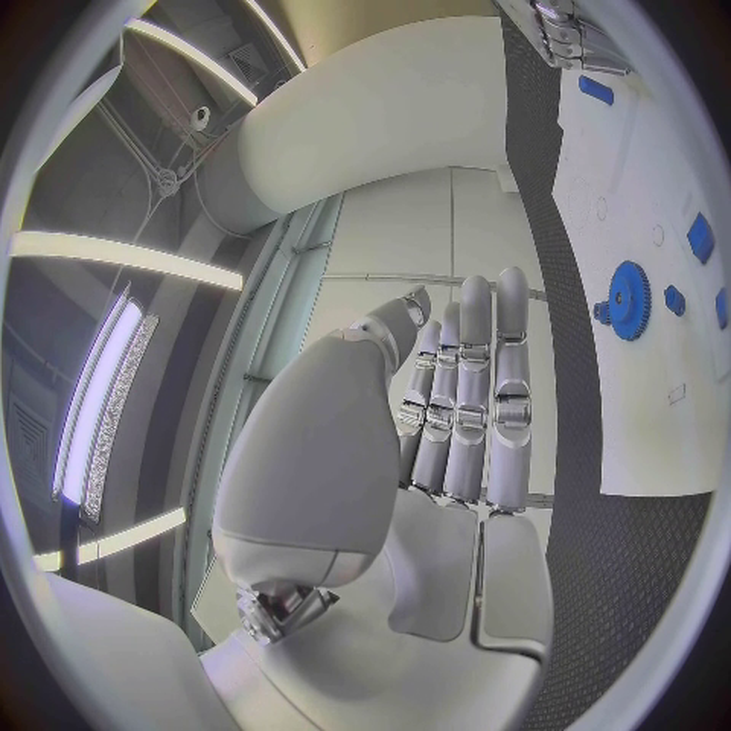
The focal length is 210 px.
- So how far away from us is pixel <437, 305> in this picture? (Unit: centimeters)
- ~100.8 centimeters.
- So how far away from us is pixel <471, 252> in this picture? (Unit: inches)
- ~40.3 inches.
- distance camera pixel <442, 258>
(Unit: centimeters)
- ~106.1 centimeters.
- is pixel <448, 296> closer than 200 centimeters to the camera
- Yes.
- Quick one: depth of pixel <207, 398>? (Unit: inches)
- ~54.1 inches.
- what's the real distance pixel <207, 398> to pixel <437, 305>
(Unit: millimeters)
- ~1760 millimeters.
